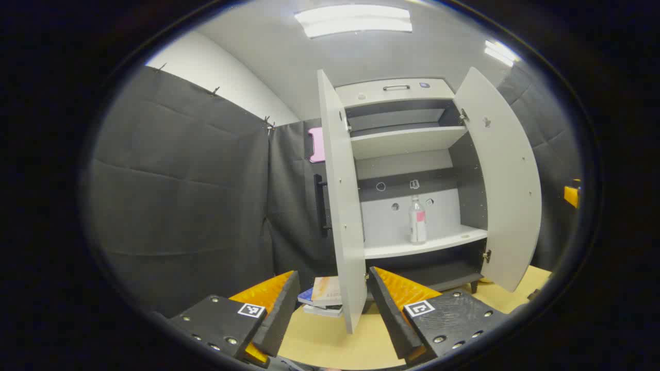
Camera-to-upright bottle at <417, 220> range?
21.0 inches

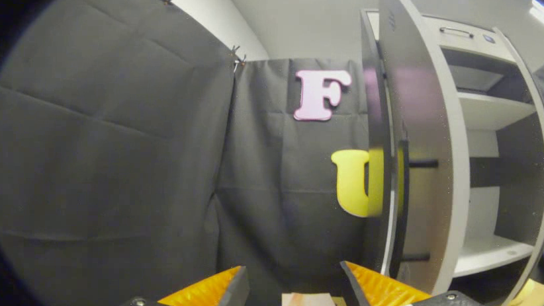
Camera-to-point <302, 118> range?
39.3 inches

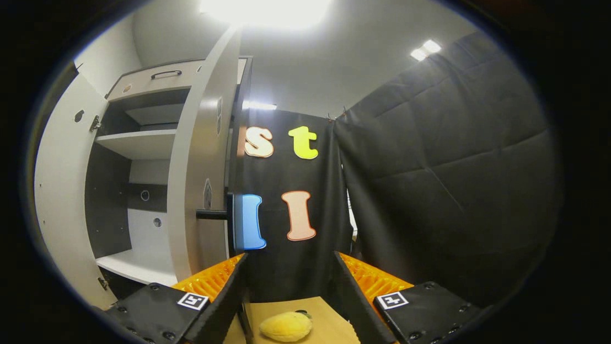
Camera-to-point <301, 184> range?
37.7 inches

